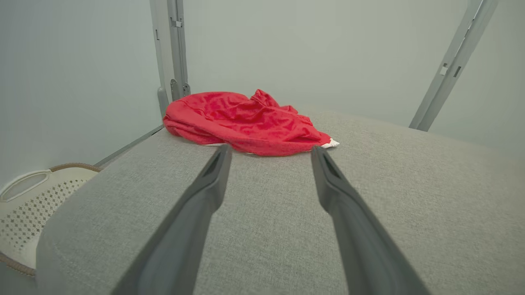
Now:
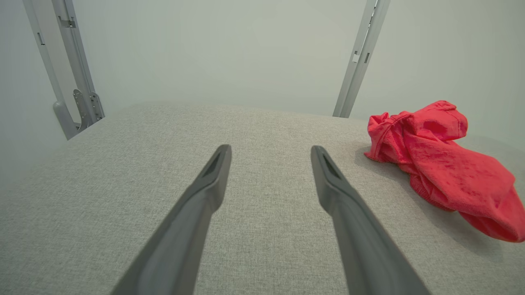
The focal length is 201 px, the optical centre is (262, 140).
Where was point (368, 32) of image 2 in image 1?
[464, 44]
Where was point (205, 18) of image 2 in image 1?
[292, 24]
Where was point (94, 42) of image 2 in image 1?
[193, 41]
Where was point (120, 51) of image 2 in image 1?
[213, 49]
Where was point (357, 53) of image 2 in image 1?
[446, 65]
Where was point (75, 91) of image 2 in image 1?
[172, 80]
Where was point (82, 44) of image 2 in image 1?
[184, 41]
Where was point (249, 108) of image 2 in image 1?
[329, 110]
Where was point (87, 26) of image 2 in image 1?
[190, 26]
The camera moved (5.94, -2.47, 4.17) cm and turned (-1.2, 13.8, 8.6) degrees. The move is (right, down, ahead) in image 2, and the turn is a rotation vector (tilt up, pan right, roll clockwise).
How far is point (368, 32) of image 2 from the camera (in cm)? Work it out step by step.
Match in image 1: (464, 44)
Lens distortion: too large to triangulate
Estimated depth ≈ 67.1 cm
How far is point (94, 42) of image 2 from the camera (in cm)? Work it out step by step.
Match in image 1: (193, 41)
Lens distortion: too large to triangulate
Estimated depth ≈ 69.0 cm
